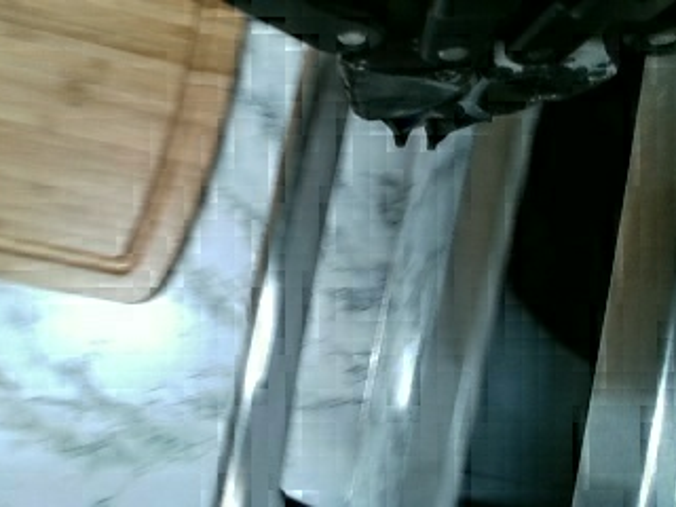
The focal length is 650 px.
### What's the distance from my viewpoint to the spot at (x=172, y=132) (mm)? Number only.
346

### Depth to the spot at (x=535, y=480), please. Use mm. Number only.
352

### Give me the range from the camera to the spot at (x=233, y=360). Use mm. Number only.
366

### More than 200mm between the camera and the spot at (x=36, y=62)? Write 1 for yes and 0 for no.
1

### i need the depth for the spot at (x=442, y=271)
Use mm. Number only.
333

